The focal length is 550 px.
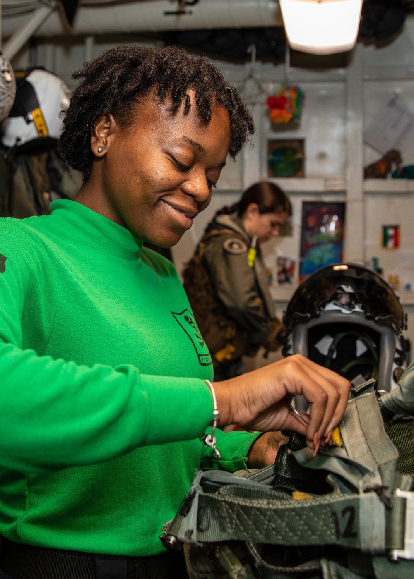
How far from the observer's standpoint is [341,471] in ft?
2.24

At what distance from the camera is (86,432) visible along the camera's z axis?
24.3 inches

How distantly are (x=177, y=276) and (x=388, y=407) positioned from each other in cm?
59

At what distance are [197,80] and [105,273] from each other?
0.37 m

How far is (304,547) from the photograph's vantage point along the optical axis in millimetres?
740

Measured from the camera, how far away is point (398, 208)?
4.25 m

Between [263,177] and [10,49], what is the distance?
80.1 inches

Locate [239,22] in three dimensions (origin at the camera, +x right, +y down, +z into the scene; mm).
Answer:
(210, -1703, 3541)

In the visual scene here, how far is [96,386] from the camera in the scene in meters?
0.63

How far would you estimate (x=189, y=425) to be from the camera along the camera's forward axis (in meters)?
0.67

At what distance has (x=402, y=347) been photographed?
63.9 inches

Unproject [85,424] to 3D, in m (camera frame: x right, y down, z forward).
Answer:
(-0.13, 0.15, 0.62)

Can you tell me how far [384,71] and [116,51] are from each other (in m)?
3.76

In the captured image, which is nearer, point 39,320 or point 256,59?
point 39,320

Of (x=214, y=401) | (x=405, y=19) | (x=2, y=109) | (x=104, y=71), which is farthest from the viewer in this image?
(x=405, y=19)

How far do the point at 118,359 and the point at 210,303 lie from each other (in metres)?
2.34

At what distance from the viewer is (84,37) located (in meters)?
4.49

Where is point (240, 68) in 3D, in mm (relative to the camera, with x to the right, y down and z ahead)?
(268, -1777, 4457)

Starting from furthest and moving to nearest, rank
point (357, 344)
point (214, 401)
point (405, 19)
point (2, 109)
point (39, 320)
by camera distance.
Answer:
point (405, 19) > point (2, 109) > point (357, 344) > point (39, 320) > point (214, 401)

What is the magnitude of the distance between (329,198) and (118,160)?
3590 millimetres

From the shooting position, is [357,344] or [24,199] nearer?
[357,344]

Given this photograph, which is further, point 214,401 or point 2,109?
point 2,109

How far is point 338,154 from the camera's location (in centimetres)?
438
